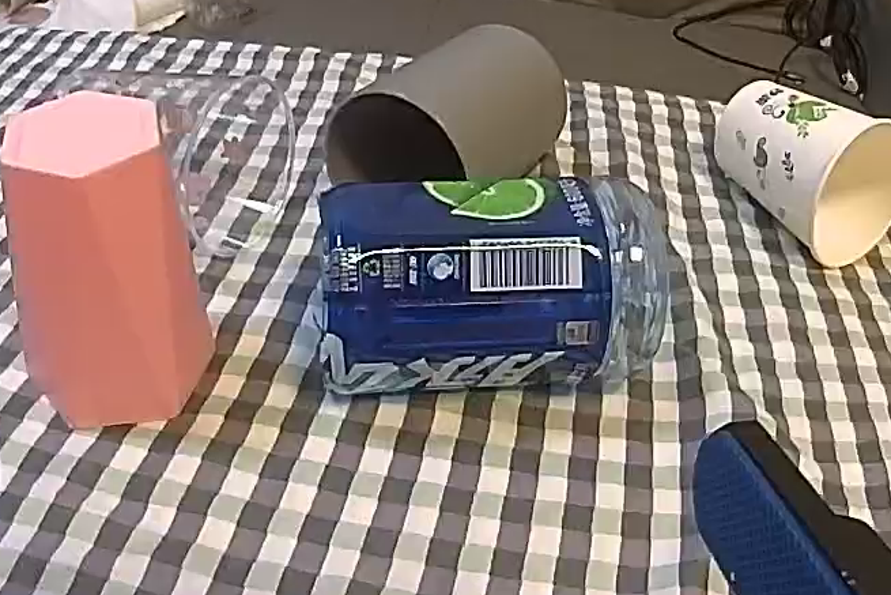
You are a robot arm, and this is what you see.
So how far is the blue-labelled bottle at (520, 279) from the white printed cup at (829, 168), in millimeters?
164 mm or so.
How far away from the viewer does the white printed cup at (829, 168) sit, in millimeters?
The white printed cup at (829, 168) sits about 308 mm away.
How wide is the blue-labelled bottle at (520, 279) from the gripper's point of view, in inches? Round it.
3 in or so.
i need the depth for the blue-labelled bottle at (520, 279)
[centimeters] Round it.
The blue-labelled bottle at (520, 279) sits about 25 cm away.
